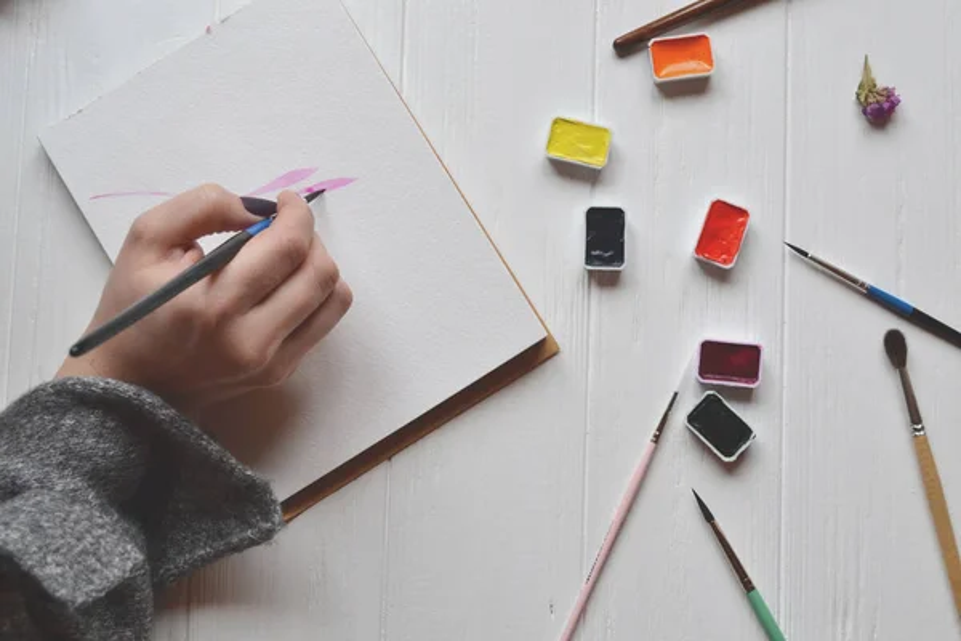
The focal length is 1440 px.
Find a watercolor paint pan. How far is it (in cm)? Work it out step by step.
Location: (719, 427)
Endpoints: (699, 401), (742, 452)
Size in pixels = √((742 - 699)² + (452 - 401)²) = 67 px
True size ≈ 3.1 cm
Distance = focal length × true size / size in pixels = 1440 × 3.1 / 67 = 66.6 cm
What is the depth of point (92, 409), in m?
0.606
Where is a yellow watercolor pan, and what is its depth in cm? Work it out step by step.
Location: (579, 143)
Endpoints: (550, 137), (609, 151)
Size in pixels = √((609 - 550)² + (151 - 137)²) = 61 px
True size ≈ 2.8 cm
Distance = focal length × true size / size in pixels = 1440 × 2.8 / 61 = 66.1 cm
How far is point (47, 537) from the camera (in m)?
0.575
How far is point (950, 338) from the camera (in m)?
0.668
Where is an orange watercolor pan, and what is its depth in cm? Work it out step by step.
Location: (681, 58)
Endpoints: (651, 61), (713, 53)
Size in pixels = √((713 - 651)² + (61 - 53)²) = 63 px
True size ≈ 3.0 cm
Distance = focal length × true size / size in pixels = 1440 × 3.0 / 63 = 68.6 cm
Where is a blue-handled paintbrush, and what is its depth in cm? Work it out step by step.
Location: (186, 276)
Endpoints: (74, 356), (321, 189)
Size in pixels = √((321 - 74)² + (356 - 189)²) = 298 px
True size ≈ 12.2 cm
Distance = focal length × true size / size in pixels = 1440 × 12.2 / 298 = 59.0 cm
